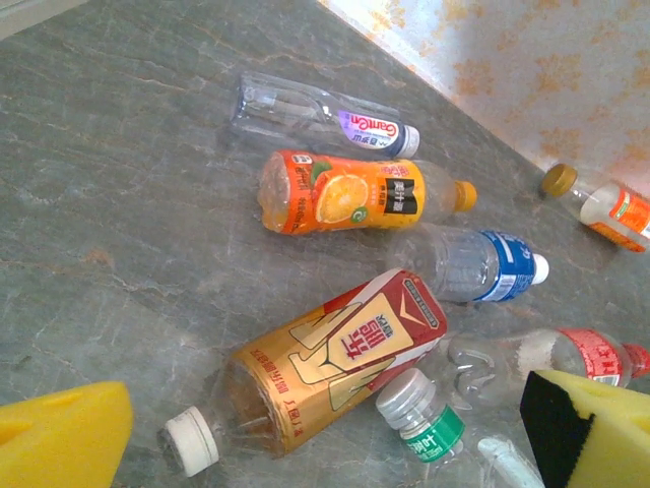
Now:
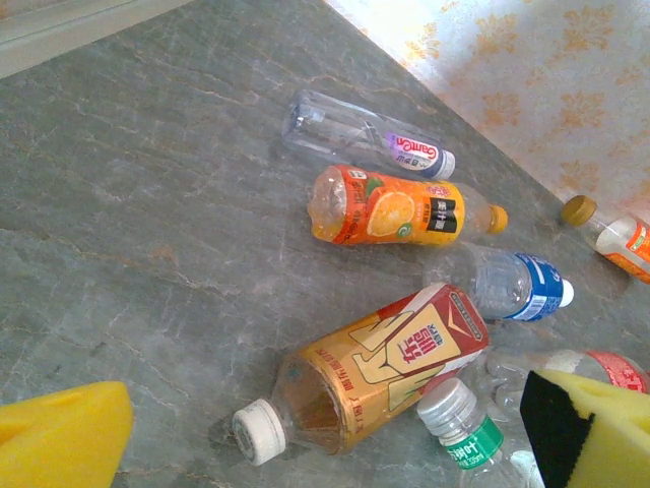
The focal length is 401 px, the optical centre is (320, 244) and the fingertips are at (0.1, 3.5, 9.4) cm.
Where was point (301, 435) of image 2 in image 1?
[238, 442]
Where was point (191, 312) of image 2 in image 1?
[128, 317]
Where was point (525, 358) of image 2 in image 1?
[490, 343]
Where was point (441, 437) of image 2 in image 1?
[401, 430]
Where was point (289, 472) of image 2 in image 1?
[237, 477]
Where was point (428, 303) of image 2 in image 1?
[378, 293]
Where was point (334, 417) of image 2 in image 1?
[269, 422]
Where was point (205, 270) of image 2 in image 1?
[144, 271]
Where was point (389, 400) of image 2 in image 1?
[331, 399]
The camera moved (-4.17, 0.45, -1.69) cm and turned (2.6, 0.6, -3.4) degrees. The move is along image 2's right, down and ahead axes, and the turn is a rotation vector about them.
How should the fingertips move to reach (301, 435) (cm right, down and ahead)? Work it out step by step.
Same point in image 1: (238, 442)
Lens distortion: small
Without the rotation = (238, 442) rotated by (-2.6, -0.6, 3.4) degrees = (219, 460)
Disparity in x = 219 - 301 = -82 px
Pixels from centre = 219 - 320 = -101 px
Depth = (focal length * move right - pixels from centre * move ahead) / disparity = (401 * (-4.17) - (-101) * (-1.69)) / (-82) = (-1672.17 - 170.69) / (-82) = -1842.86 / (-82) = 22.5 cm
Right of the camera = (x - centre x) * depth / focal length = (301 - 320) * 22.5 / 401 = -1.1 cm
Down from the camera = (y - centre y) * depth / focal length = (435 - 244) * 22.5 / 401 = 10.7 cm
From the fingertips = (right, down, depth) - fingertips = (-1.1, 10.7, 22.5) - (0.1, 3.5, 9.4) = (-1.2, 7.2, 13.1) cm
Would the fingertips close on that exact spot? no
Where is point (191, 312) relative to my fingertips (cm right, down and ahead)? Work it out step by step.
Same point in image 1: (128, 317)
Lens distortion: small
Without the rotation = (128, 317) rotated by (-2.6, -0.6, 3.4) degrees = (117, 325)
Disparity in x = 117 - 191 = -74 px
Pixels from centre = 117 - 320 = -203 px
Depth = (focal length * move right - pixels from centre * move ahead) / disparity = (401 * (-4.17) - (-203) * (-1.69)) / (-74) = (-1672.17 - 343.07) / (-74) = -2015.24 / (-74) = 27.2 cm
Right of the camera = (x - centre x) * depth / focal length = (191 - 320) * 27.2 / 401 = -8.8 cm
Down from the camera = (y - centre y) * depth / focal length = (312 - 244) * 27.2 / 401 = 4.6 cm
From the fingertips = (right, down, depth) - fingertips = (-8.8, 4.6, 27.2) - (0.1, 3.5, 9.4) = (-8.9, 1.1, 17.8) cm
Would the fingertips close on that exact spot? no
